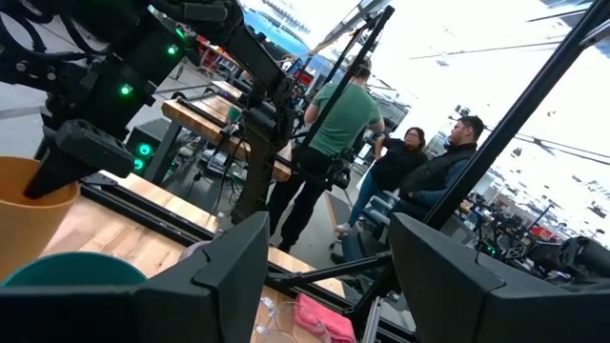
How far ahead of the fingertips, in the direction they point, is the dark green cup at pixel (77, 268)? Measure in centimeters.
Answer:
About 8.2 cm
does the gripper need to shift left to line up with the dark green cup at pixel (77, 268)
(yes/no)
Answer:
Yes
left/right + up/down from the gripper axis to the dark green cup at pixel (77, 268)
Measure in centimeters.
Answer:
Left by 17.2 cm; down by 8.0 cm
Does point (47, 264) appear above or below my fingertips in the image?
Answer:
Below
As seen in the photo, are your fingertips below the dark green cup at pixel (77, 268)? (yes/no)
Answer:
No
